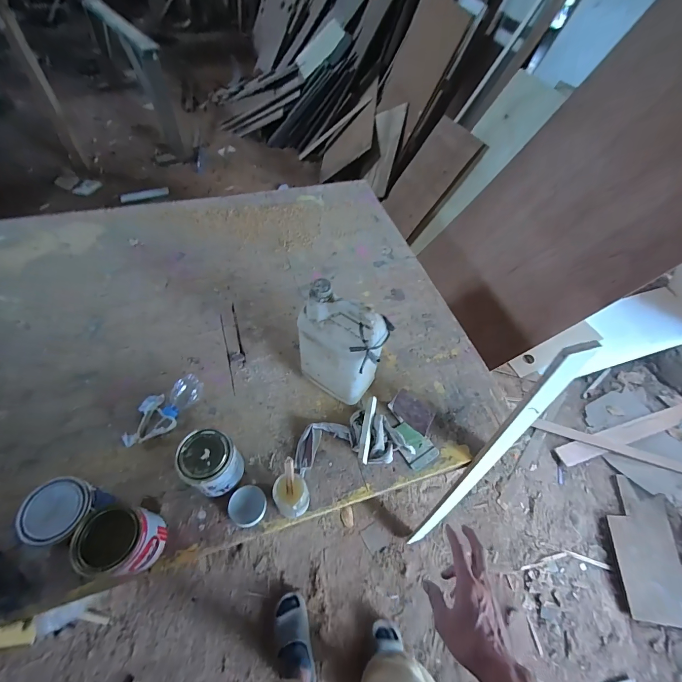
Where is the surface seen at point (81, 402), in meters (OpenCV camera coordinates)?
(-0.623, 0.148, 0.802)

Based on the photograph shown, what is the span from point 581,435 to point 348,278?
1.418 m

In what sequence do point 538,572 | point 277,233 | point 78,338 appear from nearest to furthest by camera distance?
point 78,338, point 277,233, point 538,572

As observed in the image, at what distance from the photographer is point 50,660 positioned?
3.692ft

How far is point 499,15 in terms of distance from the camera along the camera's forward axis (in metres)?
2.020

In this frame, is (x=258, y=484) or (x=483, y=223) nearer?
(x=258, y=484)

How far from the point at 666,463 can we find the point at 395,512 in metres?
1.237

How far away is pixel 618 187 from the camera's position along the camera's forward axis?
1.262 meters

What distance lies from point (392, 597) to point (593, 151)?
1926 mm

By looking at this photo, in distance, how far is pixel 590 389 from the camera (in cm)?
178.9

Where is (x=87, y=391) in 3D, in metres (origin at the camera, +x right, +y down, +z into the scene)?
(-0.623, 0.124, 0.820)

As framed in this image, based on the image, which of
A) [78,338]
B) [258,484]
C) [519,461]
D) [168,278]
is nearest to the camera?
[258,484]

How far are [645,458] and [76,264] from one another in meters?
2.421

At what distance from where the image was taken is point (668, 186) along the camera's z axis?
113.4 centimetres

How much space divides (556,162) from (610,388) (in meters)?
1.205

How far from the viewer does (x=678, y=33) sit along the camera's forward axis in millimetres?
1104

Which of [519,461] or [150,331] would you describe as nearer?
[150,331]

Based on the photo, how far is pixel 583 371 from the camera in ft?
6.354

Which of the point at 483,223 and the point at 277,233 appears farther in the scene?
the point at 483,223

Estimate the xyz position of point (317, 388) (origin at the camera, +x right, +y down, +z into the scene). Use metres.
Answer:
(-0.061, 0.125, 0.879)

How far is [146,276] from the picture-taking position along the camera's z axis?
1060 millimetres

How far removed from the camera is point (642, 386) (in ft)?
5.966

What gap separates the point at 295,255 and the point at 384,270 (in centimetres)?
31.2
